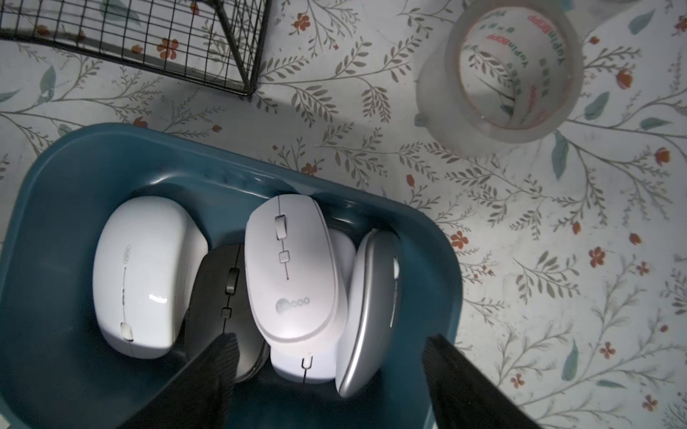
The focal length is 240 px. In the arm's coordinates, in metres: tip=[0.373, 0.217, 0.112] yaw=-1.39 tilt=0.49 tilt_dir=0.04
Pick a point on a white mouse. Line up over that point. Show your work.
White mouse: at (151, 251)
Spot straight below the gripper: (329, 305)
Gap right in the picture ≈ -0.116 m
Gap up in the picture ≈ 0.026 m
Picture right, in the arm's axes = (cos(yaw), sin(yaw)) = (cos(-1.39), sin(-1.39)) = (0.180, -0.984)
Picture up, in the arm's axes = (-sin(yaw), cos(yaw)) = (0.984, 0.180)
Move = gap right · picture right + gap up · picture up = -0.116 · (0.180, -0.984) + 0.026 · (0.984, 0.180) = (0.005, 0.119) m
Goal = tip + move = (0.373, 0.217) + (0.005, 0.119) = (0.378, 0.336) m
Distance to move = √(0.005² + 0.119²) = 0.119 m
Lined up to begin with (within 0.02 m)? 0.119 ≥ 0.02, so no
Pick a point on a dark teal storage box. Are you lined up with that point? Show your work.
Dark teal storage box: at (70, 385)
Spot straight below the gripper: (329, 305)
Gap right in the picture ≈ -0.156 m
Gap up in the picture ≈ -0.049 m
Picture right, in the arm's axes = (cos(yaw), sin(yaw)) = (cos(-1.39), sin(-1.39)) = (0.180, -0.984)
Picture up, in the arm's axes = (-sin(yaw), cos(yaw)) = (0.984, 0.180)
Move = gap right · picture right + gap up · picture up = -0.156 · (0.180, -0.984) + (-0.049) · (0.984, 0.180) = (-0.076, 0.145) m
Goal = tip + move = (0.373, 0.217) + (-0.076, 0.145) = (0.297, 0.362) m
Distance to move = √((-0.076)² + 0.145²) = 0.164 m
Lined up (within 0.02 m)? 0.164 ≥ 0.02, so no
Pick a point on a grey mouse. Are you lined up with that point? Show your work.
Grey mouse: at (220, 313)
Spot straight below the gripper: (329, 305)
Gap right in the picture ≈ -0.073 m
Gap up in the picture ≈ -0.014 m
Picture right, in the arm's axes = (cos(yaw), sin(yaw)) = (cos(-1.39), sin(-1.39)) = (0.180, -0.984)
Picture up, in the arm's axes = (-sin(yaw), cos(yaw)) = (0.984, 0.180)
Move = gap right · picture right + gap up · picture up = -0.073 · (0.180, -0.984) + (-0.014) · (0.984, 0.180) = (-0.027, 0.069) m
Goal = tip + move = (0.373, 0.217) + (-0.027, 0.069) = (0.346, 0.286) m
Distance to move = √((-0.027)² + 0.069²) = 0.074 m
Lined up (within 0.02 m)? 0.074 ≥ 0.02, so no
